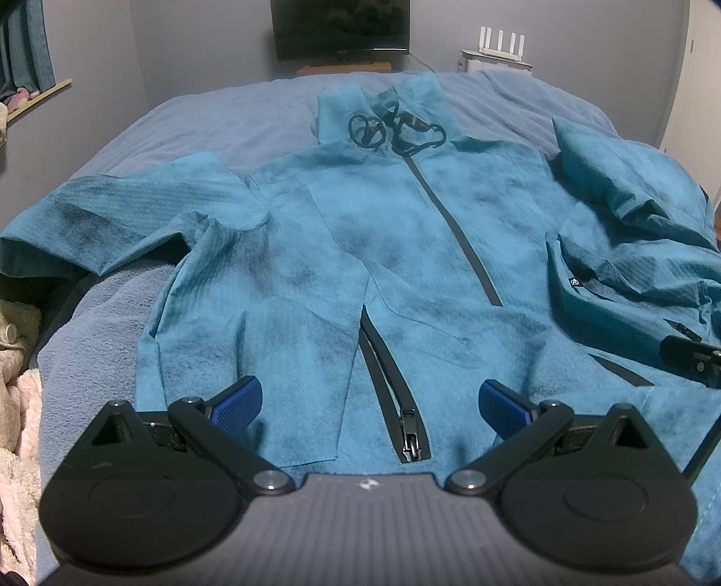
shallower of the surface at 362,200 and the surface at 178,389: the surface at 178,389
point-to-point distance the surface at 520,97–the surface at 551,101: 0.109 m
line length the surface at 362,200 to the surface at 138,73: 2.461 m
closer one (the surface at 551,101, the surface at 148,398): the surface at 148,398
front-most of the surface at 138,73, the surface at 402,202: the surface at 402,202
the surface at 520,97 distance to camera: 0.865 m
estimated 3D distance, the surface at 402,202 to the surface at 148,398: 0.444 m
